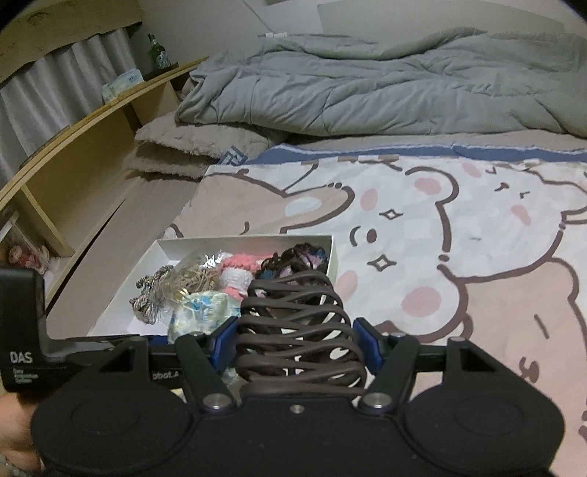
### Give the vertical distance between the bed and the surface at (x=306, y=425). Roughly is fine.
around 204 mm

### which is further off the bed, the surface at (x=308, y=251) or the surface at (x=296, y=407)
the surface at (x=296, y=407)

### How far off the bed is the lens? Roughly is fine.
around 262 mm

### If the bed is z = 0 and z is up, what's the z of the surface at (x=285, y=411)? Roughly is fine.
around 203 mm

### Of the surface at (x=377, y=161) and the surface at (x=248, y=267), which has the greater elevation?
the surface at (x=248, y=267)

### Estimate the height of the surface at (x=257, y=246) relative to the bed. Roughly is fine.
around 26 mm

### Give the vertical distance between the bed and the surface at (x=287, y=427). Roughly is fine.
around 205 mm

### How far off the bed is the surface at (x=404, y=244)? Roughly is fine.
around 0 mm

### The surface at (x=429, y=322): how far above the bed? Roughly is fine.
around 0 mm

